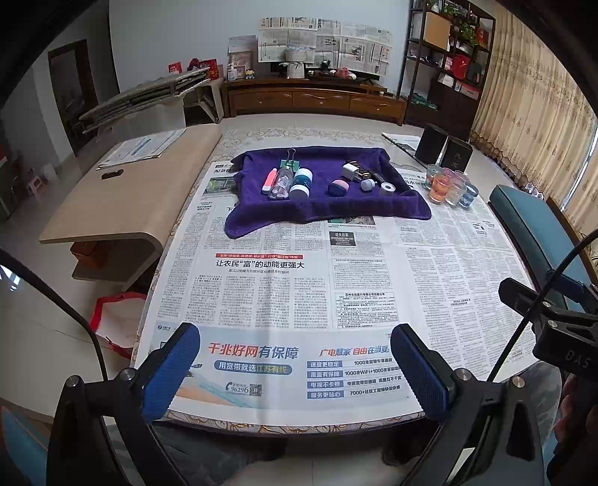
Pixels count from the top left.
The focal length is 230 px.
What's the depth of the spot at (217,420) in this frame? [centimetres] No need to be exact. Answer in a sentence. From where the picture was taken, the spot at (217,420) is about 20 centimetres away.
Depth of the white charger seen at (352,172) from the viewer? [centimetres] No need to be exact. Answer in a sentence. Seen from the camera, the white charger seen at (352,172) lies at a depth of 45 centimetres.
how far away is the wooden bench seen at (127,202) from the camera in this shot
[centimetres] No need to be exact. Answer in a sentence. The z-distance from the camera to the wooden bench seen at (127,202) is 36 centimetres.
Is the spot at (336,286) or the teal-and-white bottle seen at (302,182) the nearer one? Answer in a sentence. Between the teal-and-white bottle seen at (302,182) and the spot at (336,286), the nearer to the camera turns out to be the spot at (336,286).
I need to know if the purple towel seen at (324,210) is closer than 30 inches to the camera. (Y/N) Y.
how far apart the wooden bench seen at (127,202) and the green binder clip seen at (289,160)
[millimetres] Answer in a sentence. The segment joining the wooden bench seen at (127,202) and the green binder clip seen at (289,160) has a length of 358 millimetres.
